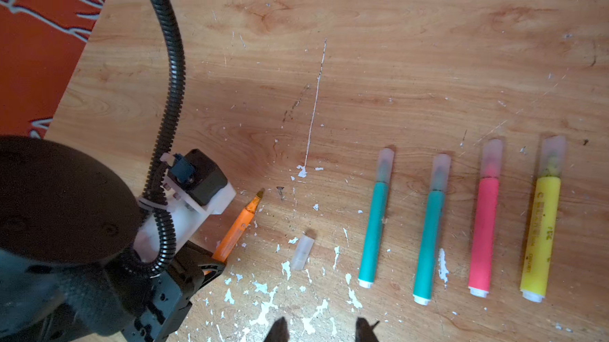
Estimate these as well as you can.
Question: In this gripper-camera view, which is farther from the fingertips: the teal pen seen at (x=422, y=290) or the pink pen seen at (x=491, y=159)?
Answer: pink pen

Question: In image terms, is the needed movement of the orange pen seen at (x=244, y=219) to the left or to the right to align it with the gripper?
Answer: right

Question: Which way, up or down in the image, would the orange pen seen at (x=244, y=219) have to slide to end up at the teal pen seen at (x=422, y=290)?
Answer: down

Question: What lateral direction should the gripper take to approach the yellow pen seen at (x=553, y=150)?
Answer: right

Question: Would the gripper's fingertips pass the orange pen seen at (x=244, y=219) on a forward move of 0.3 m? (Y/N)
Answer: Y

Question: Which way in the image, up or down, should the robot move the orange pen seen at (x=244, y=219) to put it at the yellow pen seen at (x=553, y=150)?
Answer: up

